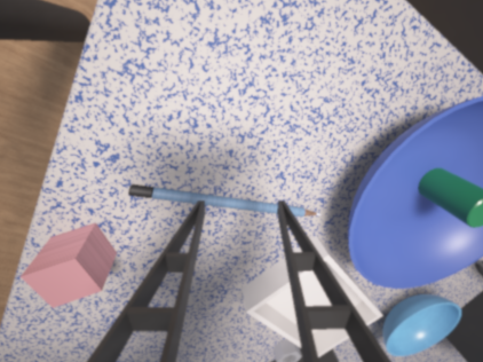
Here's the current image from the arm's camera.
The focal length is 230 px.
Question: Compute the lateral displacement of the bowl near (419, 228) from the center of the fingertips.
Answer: Right 0.170 meters

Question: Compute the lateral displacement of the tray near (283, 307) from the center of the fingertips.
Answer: Right 0.040 meters

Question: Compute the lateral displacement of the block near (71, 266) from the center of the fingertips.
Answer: Left 0.100 meters

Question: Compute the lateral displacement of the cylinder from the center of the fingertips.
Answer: Right 0.161 meters

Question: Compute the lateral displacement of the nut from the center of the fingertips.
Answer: Right 0.044 meters

